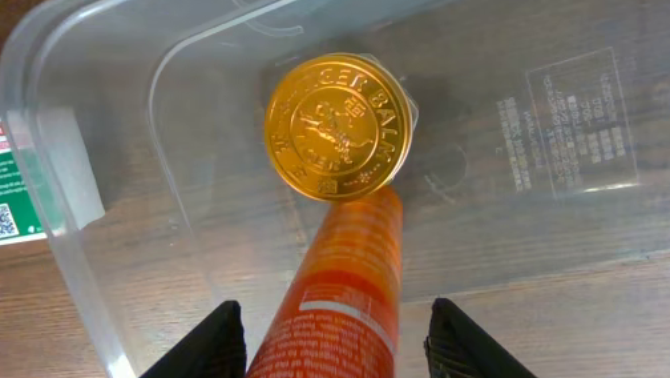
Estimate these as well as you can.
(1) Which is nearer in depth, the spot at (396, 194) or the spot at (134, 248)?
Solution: The spot at (396, 194) is in front.
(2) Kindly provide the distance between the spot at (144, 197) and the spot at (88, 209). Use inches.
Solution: About 0.9 in apart.
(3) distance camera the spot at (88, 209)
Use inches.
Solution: That's 7.5 in.
